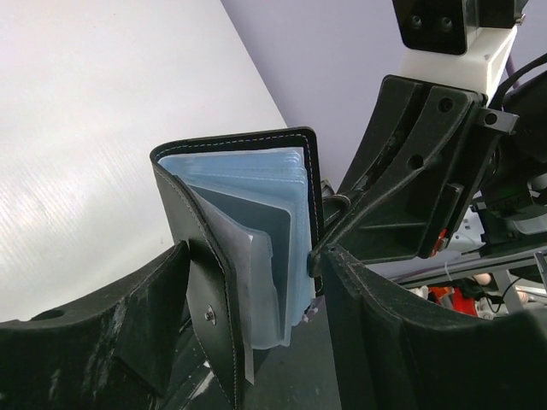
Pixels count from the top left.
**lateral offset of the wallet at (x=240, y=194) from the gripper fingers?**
0.008 m to the left

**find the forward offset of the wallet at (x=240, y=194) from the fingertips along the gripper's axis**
0.008 m

